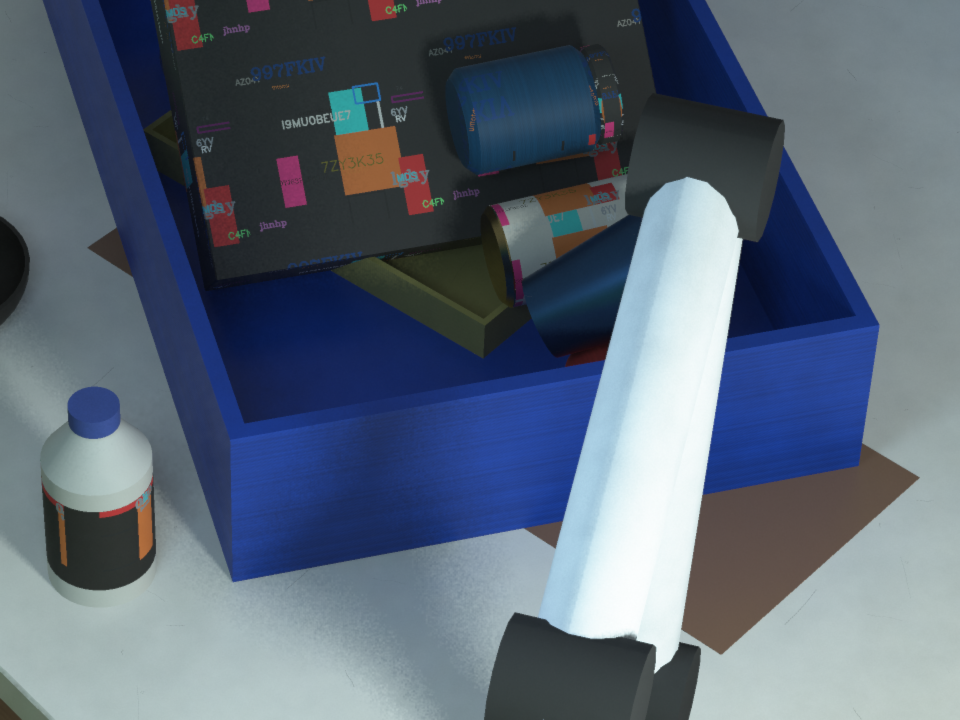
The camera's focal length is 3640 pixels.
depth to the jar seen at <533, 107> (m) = 2.29
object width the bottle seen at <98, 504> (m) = 0.06
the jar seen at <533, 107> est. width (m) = 0.07
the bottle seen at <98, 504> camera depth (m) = 2.10
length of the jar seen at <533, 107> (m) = 0.11
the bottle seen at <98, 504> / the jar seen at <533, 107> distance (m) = 0.40
